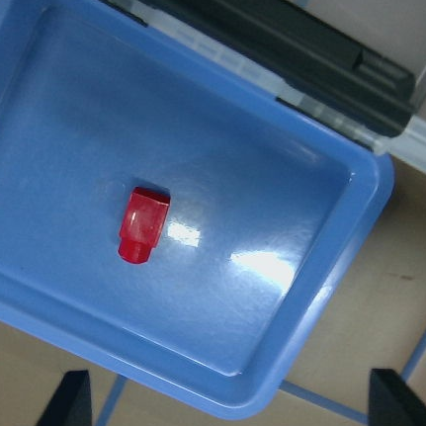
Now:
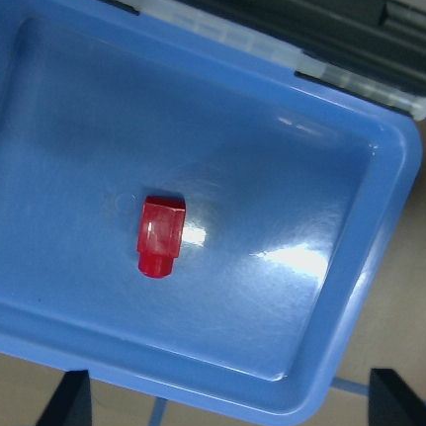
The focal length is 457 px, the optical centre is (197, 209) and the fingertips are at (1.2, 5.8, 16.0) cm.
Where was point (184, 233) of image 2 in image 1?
[165, 226]
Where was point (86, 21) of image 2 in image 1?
[103, 17]
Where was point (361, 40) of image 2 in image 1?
[334, 78]
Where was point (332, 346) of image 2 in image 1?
[286, 351]
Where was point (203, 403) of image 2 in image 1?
[160, 387]
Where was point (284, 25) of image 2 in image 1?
[268, 55]
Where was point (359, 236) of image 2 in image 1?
[326, 253]
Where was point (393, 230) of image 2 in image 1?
[357, 252]
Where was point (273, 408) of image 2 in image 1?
[224, 400]
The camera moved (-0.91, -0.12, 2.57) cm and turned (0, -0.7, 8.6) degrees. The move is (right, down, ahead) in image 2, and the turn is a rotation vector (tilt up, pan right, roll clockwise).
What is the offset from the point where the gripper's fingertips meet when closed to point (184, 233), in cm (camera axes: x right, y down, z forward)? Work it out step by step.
In image 1: (165, 226)
Lens distortion: small, but the parallax is too slight for a reliable depth
Depth by eye ≈ 36.4 cm
Right of the camera = (x − centre x) × depth / focal length = (184 − 197) × 36.4 / 457 = -1.0 cm
Down from the camera = (y − centre y) × depth / focal length = (233 − 209) × 36.4 / 457 = 1.9 cm
From the fingertips = (right, down, depth) − fingertips = (-1.0, 1.9, 36.4) − (1.2, 5.8, 16.0) = (-2.2, -3.9, 20.4) cm
Would closing now pinch that exact spot? no
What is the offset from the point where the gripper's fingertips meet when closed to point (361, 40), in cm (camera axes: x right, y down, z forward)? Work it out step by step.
In image 1: (334, 78)
Lens distortion: small
Without the rotation = (334, 78) rotated by (0, 0.7, -8.6) degrees = (319, 58)
Parallax in x = 319 − 361 = -42 px
Pixels from centre = 319 − 197 = 122 px
Depth = (focal length × move right − pixels from centre × move ahead) / parallax = (457 × (-0.91) − 122 × 2.57) / (-42) = (-415.87 − 313.54) / (-42) = -729.41 / (-42) = 17.4 cm
Right of the camera = (x − centre x) × depth / focal length = (361 − 197) × 17.4 / 457 = 6.2 cm
Down from the camera = (y − centre y) × depth / focal length = (40 − 209) × 17.4 / 457 = -6.4 cm
From the fingertips = (right, down, depth) − fingertips = (6.2, -6.4, 17.4) − (1.2, 5.8, 16.0) = (5.0, -12.2, 1.4) cm
Would closing now pinch that exact spot? no
